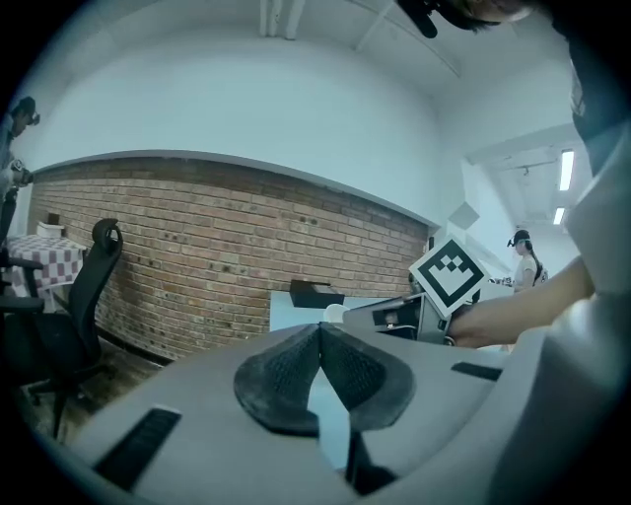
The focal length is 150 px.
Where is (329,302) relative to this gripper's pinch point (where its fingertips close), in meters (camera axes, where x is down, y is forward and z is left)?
(0.204, 0.604, -0.058)

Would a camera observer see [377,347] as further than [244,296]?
No

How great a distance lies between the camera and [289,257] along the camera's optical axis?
2.816ft

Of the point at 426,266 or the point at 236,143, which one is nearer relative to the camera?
the point at 426,266

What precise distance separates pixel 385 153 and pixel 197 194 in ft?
3.944

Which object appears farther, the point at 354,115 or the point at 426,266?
the point at 354,115

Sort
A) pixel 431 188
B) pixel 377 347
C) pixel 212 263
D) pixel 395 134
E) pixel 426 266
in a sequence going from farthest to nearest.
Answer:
1. pixel 431 188
2. pixel 395 134
3. pixel 212 263
4. pixel 426 266
5. pixel 377 347

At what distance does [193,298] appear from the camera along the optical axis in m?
0.709

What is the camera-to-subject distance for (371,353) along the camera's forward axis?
0.202ft

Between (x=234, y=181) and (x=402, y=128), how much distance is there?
1295 mm

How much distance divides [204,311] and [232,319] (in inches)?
6.88

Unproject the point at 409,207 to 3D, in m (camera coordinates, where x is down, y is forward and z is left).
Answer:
(-0.298, 0.922, -0.648)

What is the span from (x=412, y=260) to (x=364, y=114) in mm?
1190

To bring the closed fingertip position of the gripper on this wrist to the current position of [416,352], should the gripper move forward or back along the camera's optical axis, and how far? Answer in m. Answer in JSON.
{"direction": "back", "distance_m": 0.056}

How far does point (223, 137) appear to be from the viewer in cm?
58.6

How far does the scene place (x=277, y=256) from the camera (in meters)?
0.839

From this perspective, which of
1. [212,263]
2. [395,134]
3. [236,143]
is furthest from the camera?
[395,134]

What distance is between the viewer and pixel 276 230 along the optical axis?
0.829m

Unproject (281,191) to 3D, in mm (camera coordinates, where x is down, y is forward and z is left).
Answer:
(-340, 823, 203)

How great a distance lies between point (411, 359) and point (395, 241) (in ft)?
3.876

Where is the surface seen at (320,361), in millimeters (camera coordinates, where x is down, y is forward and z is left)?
(87, 101, -3)

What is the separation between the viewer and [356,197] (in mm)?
959

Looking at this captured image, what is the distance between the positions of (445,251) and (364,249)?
0.888 m

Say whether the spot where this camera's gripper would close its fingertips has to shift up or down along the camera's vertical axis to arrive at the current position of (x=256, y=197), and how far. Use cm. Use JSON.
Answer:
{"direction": "up", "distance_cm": 35.1}

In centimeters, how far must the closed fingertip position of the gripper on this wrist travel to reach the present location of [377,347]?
5.2

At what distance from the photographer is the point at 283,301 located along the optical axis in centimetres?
71.5

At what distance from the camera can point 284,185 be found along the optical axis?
0.825m
